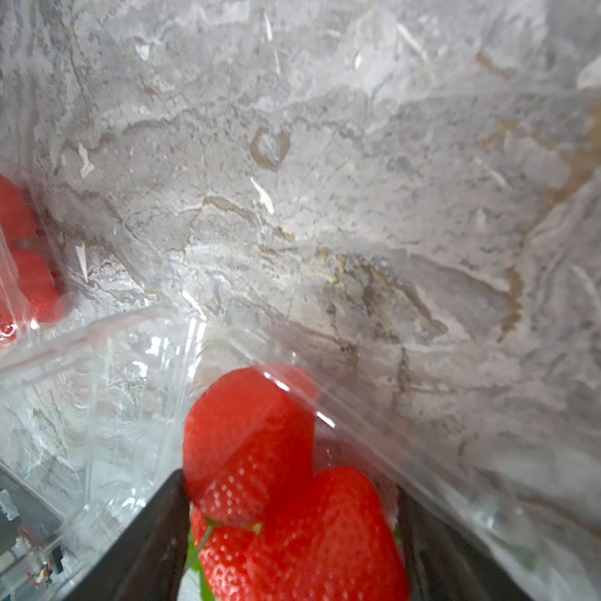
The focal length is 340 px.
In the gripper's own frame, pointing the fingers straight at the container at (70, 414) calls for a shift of 16 cm to the left and 9 cm down.
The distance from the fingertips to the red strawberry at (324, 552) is 2 cm.
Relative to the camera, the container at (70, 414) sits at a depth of 24 cm.
